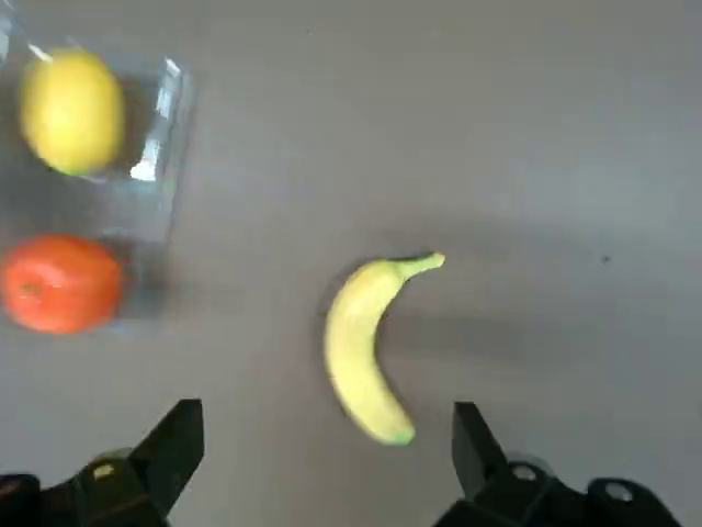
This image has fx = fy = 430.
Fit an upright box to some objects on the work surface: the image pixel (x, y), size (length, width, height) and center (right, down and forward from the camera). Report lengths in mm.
yellow banana: [353, 317]; [167, 88, 21]; [22, 72, 360] mm

